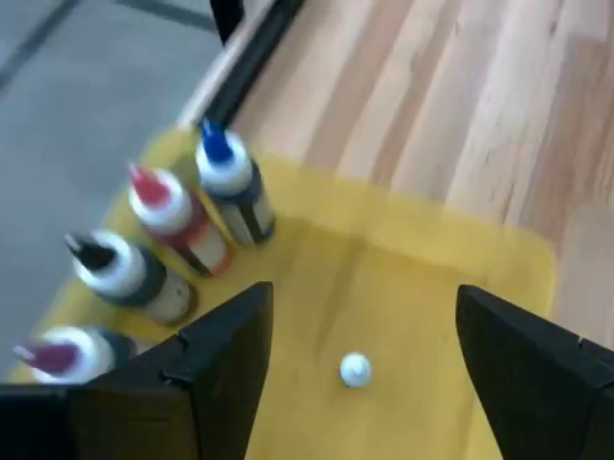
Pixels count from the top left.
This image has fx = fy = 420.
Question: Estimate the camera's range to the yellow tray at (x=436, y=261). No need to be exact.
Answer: 0.29 metres.

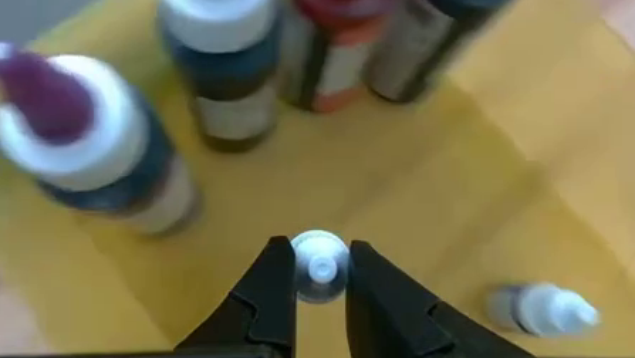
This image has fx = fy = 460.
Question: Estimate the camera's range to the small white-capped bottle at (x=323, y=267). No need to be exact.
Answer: 0.10 metres.

